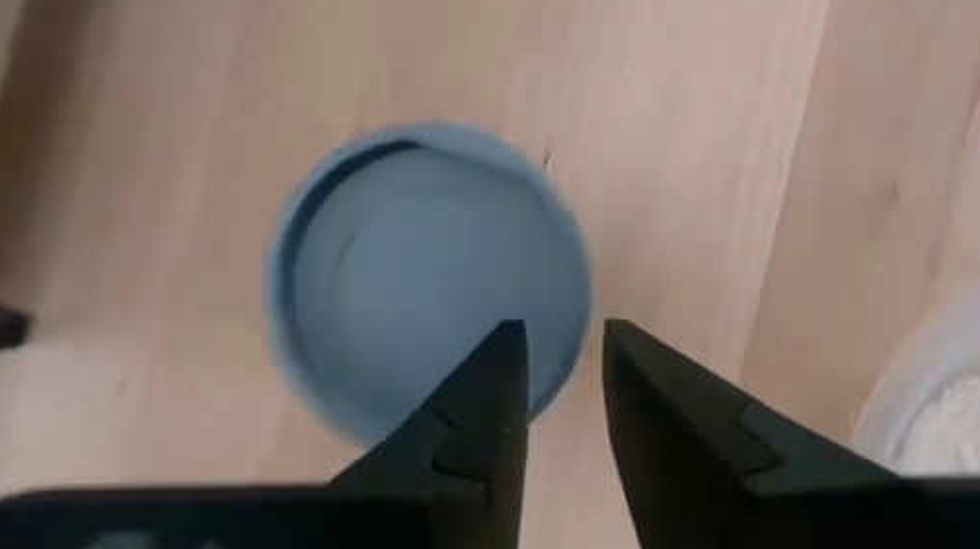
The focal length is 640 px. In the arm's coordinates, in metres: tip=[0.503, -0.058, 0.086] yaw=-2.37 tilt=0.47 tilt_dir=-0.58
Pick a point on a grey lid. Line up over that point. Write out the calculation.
Grey lid: at (429, 250)
Spot straight below the gripper: (571, 352)
Offset right in the picture: about -0.027 m
Offset up in the picture: about 0.019 m
Picture right, in the arm's axes = (cos(yaw), sin(yaw)) = (cos(-2.37), sin(-2.37)) = (-0.717, -0.697)
Picture up, in the arm's axes = (-sin(yaw), cos(yaw)) = (0.697, -0.717)
Move = offset right * picture right + offset up * picture up = -0.027 * (-0.717, -0.697) + 0.019 * (0.697, -0.717) = (0.033, 0.005) m
Goal = tip + move = (0.503, -0.058) + (0.033, 0.005) = (0.536, -0.053) m
Distance to move = sqrt(0.033^2 + 0.005^2) = 0.033 m
Lined up to begin with (within 0.02 m)? 0.033 >= 0.02, so no
